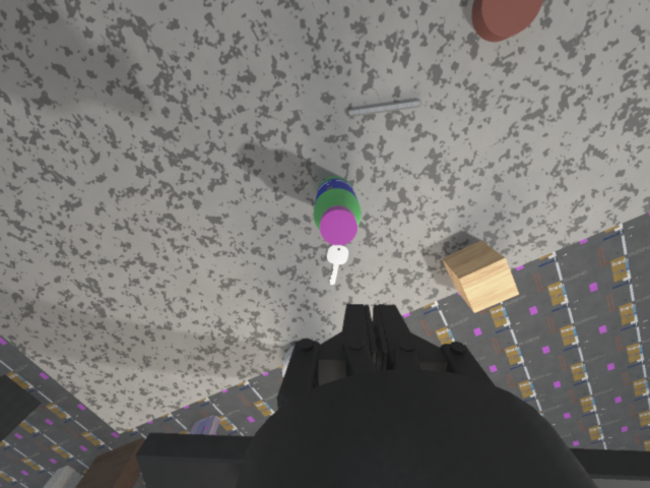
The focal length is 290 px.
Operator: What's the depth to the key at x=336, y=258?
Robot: 0.361m
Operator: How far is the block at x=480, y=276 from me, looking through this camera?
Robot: 0.313m
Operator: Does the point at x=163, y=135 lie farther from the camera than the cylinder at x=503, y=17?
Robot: yes
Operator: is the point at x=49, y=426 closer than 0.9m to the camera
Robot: no
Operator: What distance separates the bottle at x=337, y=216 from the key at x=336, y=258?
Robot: 0.145m
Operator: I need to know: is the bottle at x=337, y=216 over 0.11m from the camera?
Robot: yes
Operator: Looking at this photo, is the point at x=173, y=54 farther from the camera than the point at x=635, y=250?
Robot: no
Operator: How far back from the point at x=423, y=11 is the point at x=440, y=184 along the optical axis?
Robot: 0.061m
